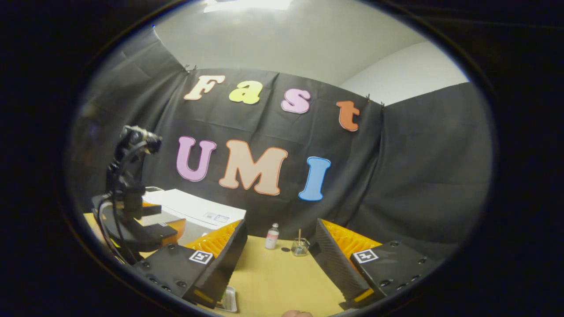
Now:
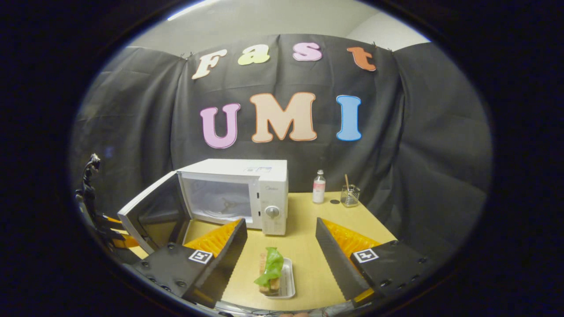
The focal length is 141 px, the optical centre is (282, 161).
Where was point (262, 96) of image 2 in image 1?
[239, 143]
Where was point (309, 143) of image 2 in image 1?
[271, 197]
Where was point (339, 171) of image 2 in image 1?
[294, 225]
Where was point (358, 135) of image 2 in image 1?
[320, 197]
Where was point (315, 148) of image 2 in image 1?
[276, 203]
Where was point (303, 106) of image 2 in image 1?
[274, 162]
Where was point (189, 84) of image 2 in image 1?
[179, 103]
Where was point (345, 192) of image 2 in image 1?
[297, 243]
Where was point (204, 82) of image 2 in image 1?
[193, 107]
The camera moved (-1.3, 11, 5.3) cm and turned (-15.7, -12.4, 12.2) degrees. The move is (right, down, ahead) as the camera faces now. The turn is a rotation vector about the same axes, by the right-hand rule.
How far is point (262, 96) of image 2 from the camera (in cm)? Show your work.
In image 1: (239, 143)
Lens distortion: too large to triangulate
Depth by eye ≈ 69.1 cm
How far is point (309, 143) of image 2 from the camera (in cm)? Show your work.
In image 1: (271, 197)
Lens distortion: too large to triangulate
Depth by eye ≈ 71.3 cm
